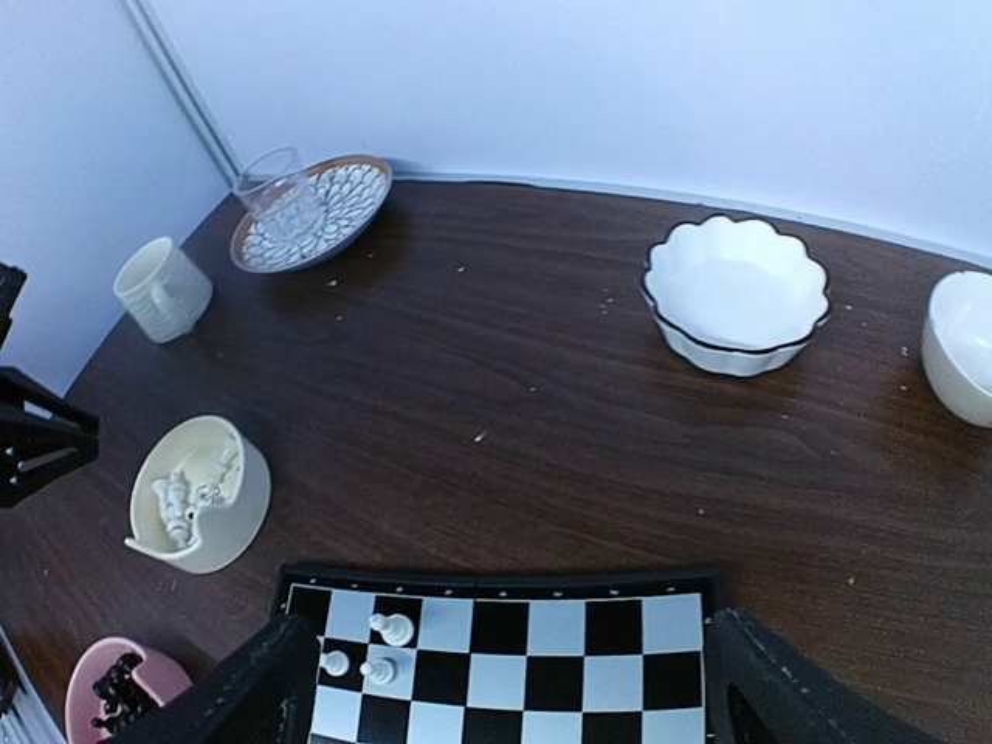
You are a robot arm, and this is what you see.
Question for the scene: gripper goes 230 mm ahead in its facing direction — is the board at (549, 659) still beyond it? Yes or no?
No
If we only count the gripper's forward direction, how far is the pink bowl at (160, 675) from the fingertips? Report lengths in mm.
94
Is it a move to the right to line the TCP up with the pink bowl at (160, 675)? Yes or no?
No
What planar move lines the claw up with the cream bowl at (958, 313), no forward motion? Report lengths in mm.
335 to the right, 9 up
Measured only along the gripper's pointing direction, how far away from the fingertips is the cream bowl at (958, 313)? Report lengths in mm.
218
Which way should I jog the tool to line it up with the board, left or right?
right
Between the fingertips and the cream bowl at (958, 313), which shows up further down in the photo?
The fingertips
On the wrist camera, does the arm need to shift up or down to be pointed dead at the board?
down
